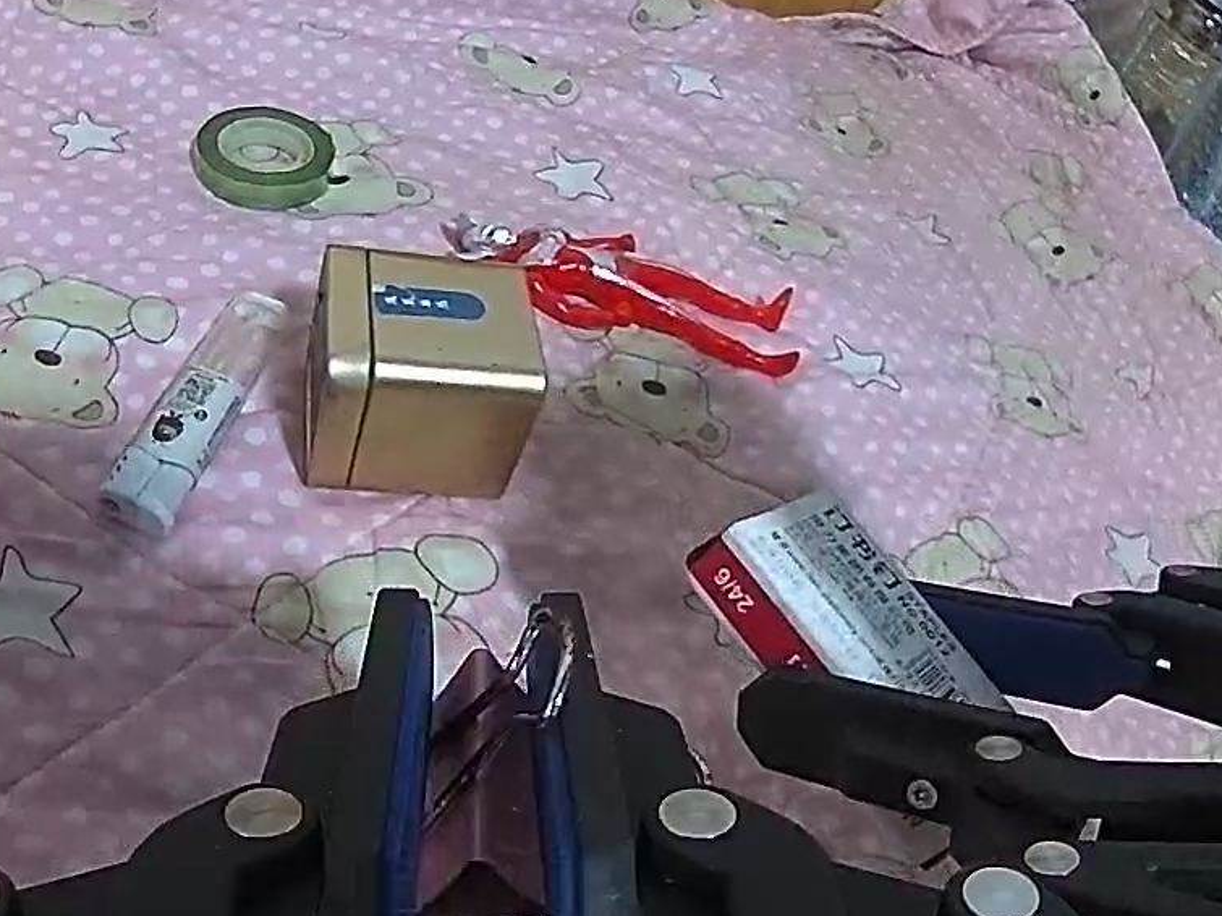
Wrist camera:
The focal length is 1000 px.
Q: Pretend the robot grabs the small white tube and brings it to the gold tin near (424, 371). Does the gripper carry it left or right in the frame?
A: Right
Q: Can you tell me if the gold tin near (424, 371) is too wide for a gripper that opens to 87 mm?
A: No
